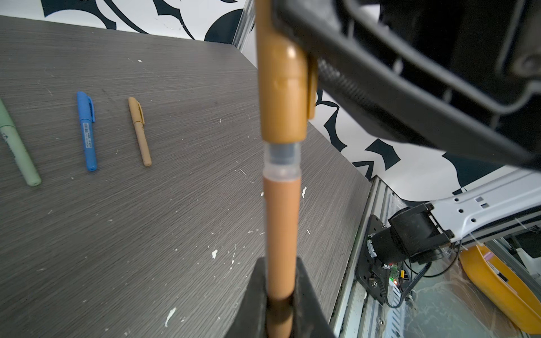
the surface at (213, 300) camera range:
235 mm
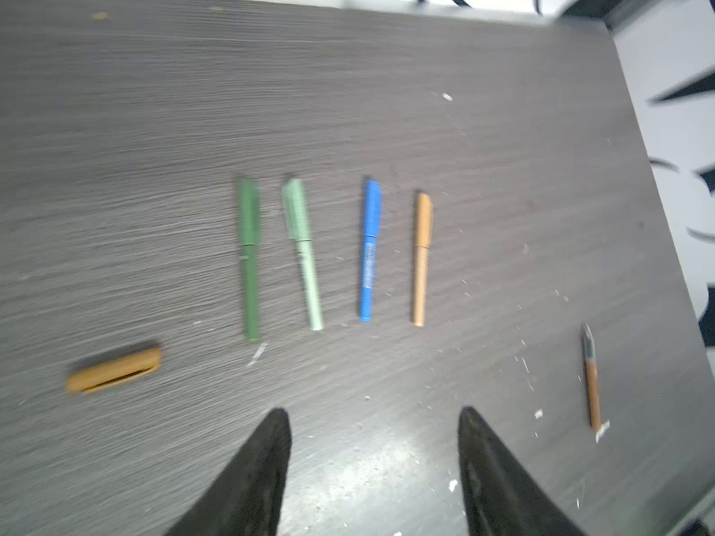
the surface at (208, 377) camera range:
264 mm
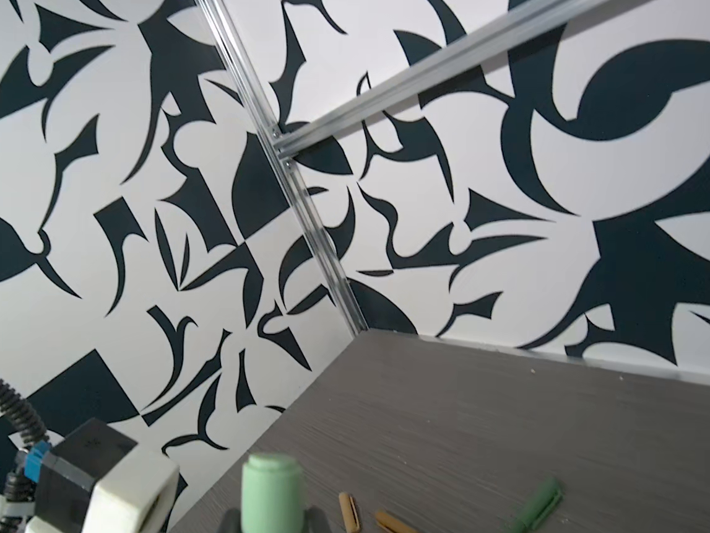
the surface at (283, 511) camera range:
77 mm
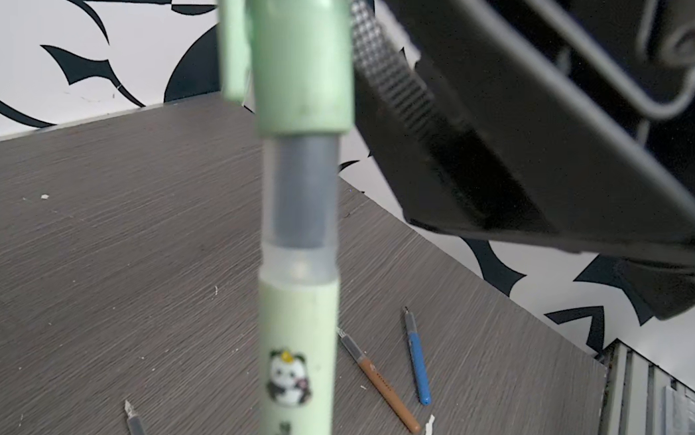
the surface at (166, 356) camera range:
366 mm
